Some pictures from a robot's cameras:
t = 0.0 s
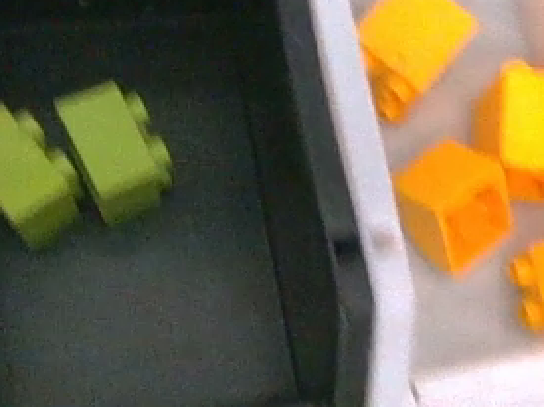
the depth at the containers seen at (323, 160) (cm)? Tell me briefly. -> 20.6 cm.
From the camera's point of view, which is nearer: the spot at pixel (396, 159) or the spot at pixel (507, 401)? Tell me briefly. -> The spot at pixel (507, 401), it seems.
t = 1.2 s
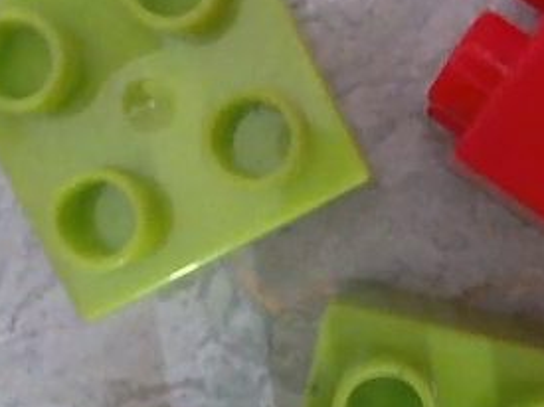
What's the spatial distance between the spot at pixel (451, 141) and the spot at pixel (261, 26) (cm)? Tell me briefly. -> Close to 2.8 cm.
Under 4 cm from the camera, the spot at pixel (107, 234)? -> no
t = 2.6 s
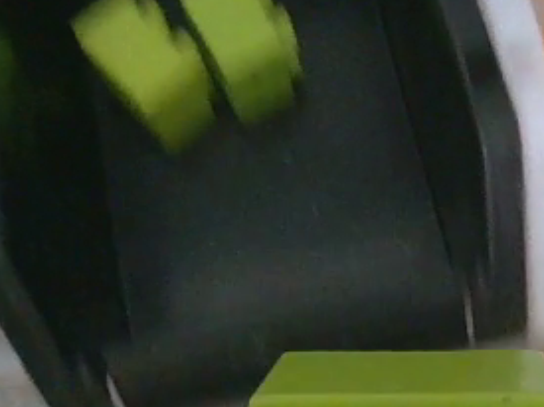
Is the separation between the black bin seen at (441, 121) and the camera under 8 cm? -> no
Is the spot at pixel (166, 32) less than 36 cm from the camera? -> yes
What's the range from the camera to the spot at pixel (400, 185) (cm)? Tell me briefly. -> Estimated at 24.2 cm.
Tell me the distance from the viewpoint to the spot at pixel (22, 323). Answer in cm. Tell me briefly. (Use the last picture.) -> Estimated at 18.0 cm.
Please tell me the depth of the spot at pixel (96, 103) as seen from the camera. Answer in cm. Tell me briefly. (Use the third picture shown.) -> The camera is 26.4 cm from the spot at pixel (96, 103).
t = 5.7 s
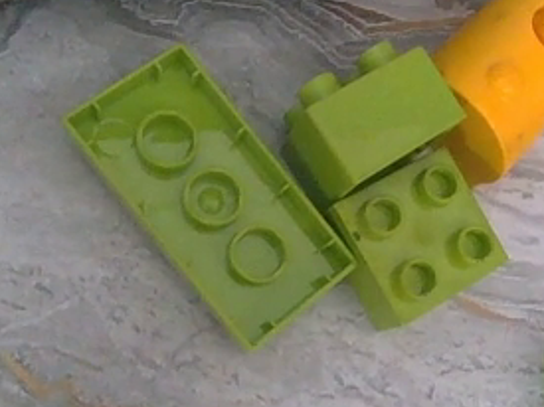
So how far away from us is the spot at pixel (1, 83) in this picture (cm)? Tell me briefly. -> Close to 18.6 cm.
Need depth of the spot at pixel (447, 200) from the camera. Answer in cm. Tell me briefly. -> The spot at pixel (447, 200) sits about 17.2 cm away.
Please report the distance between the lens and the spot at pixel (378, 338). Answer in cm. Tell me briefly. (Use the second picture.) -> Roughly 7.3 cm from the viewpoint.
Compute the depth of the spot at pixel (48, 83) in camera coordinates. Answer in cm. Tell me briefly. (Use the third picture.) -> Depth: 22.5 cm.
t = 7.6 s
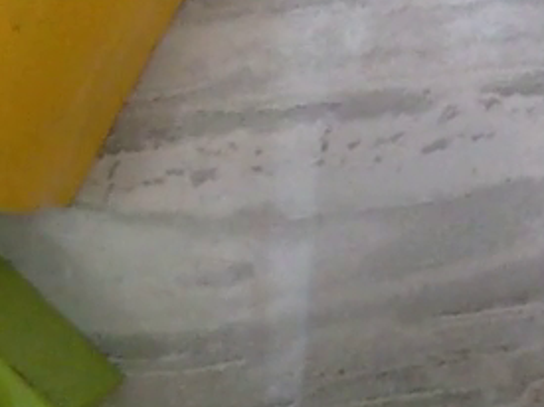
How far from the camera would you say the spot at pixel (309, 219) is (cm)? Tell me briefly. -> It's roughly 9.4 cm from the lens.
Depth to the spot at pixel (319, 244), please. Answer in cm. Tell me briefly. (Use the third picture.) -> About 24.0 cm from the camera.
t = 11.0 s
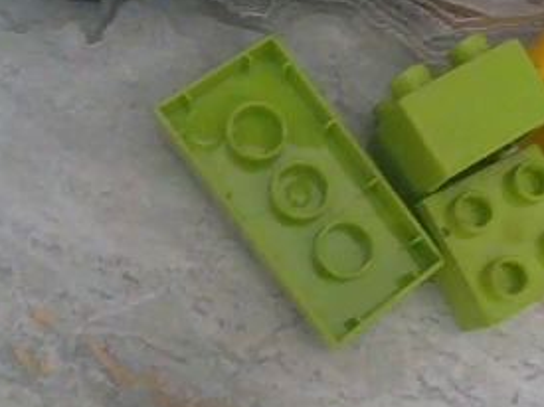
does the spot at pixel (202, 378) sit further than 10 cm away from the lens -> yes
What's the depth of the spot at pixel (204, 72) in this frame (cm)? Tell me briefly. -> The spot at pixel (204, 72) sits about 18.7 cm away.
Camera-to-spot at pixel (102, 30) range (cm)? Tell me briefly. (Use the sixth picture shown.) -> The depth is 18.7 cm.
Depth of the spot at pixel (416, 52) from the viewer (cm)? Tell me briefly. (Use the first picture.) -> Roughly 27.1 cm.
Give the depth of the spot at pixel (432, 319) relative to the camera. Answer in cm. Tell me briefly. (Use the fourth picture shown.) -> 19.0 cm, roughly.
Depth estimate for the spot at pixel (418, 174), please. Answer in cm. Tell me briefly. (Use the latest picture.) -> About 16.4 cm from the camera.
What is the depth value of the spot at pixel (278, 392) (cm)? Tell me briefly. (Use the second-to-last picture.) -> The spot at pixel (278, 392) sits about 9.4 cm away.
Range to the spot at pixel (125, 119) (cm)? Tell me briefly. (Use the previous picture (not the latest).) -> That's 9.7 cm.
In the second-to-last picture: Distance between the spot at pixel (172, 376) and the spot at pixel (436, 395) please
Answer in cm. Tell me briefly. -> 3.2 cm
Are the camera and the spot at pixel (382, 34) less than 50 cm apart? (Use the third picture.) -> yes
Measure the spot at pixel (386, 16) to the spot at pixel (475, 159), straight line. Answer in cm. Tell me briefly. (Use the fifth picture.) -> They're about 2.0 cm apart.
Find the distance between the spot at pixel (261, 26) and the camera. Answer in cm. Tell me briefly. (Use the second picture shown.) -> Around 7.4 cm.
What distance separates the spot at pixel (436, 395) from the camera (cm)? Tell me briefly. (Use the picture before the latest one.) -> 9.1 cm.
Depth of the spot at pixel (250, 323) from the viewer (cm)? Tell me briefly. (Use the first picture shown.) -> The spot at pixel (250, 323) sits about 26.7 cm away.
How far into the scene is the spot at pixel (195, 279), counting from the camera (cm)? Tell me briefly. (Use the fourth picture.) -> The depth is 17.2 cm.
